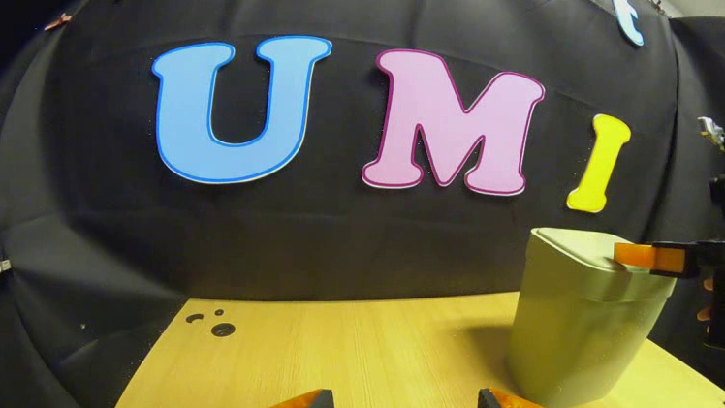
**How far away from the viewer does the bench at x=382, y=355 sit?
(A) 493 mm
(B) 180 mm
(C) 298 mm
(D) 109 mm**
(A)

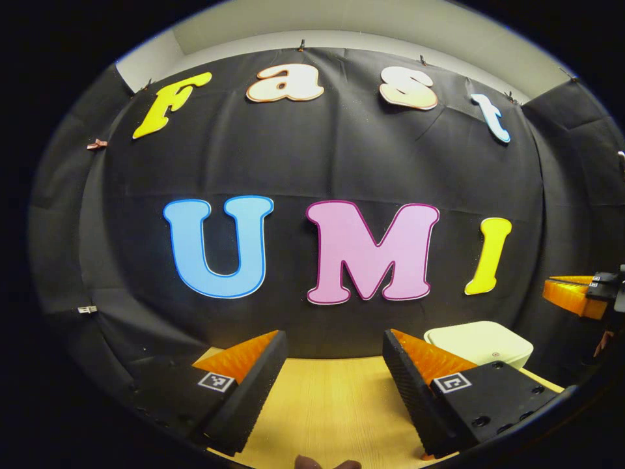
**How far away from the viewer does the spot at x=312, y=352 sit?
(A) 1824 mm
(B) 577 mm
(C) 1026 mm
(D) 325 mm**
(B)

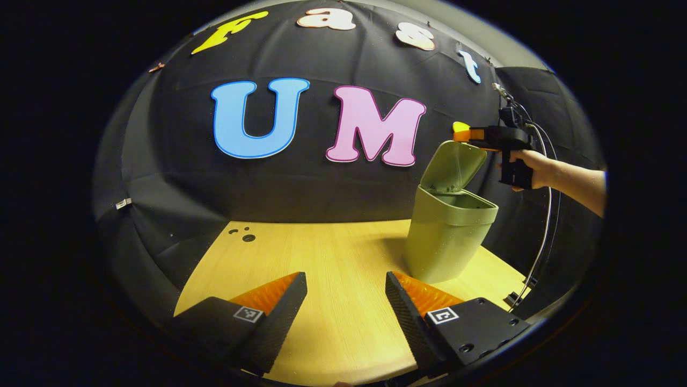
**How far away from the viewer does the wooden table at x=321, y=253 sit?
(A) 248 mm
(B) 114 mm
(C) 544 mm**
(C)

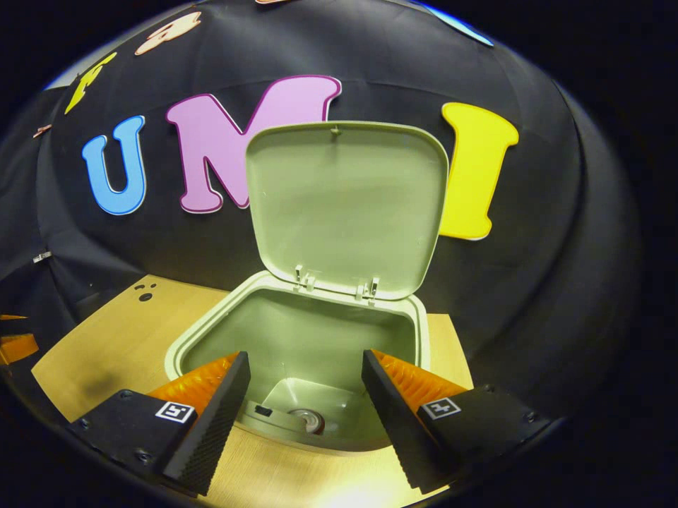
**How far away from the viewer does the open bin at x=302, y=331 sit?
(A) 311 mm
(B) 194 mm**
(A)

